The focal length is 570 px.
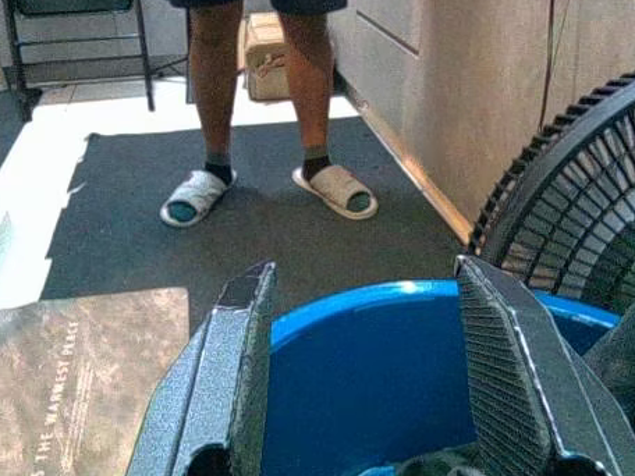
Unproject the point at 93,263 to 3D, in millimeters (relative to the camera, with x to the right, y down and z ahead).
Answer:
(-459, 54, 1167)

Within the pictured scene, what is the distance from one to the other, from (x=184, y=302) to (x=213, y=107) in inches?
18.38

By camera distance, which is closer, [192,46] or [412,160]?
[192,46]

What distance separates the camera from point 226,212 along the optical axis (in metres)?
1.336

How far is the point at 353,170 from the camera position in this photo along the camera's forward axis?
4.999ft

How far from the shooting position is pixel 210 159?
1.357m

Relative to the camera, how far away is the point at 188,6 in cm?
110.1

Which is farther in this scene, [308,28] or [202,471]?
[308,28]

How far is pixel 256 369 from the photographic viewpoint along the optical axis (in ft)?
0.273

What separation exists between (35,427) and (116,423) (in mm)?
120

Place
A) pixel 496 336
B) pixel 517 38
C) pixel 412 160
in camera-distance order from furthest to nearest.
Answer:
pixel 412 160, pixel 517 38, pixel 496 336

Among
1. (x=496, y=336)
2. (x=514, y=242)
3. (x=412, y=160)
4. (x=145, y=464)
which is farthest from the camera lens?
(x=412, y=160)

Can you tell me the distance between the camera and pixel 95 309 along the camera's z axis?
1.051 m

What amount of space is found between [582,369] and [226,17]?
1191 mm

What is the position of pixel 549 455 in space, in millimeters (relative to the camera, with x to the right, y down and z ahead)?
(27, 25, 69)

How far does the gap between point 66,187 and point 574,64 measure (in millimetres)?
1168

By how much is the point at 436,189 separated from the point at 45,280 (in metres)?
0.883

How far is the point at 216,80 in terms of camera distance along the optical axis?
4.081 ft

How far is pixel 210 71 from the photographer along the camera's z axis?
4.026 ft

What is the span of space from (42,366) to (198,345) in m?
0.985

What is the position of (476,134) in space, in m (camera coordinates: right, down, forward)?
(0.322, -0.208, 1.157)

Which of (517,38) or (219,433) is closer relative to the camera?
(219,433)

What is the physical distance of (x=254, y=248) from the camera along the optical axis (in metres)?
1.221
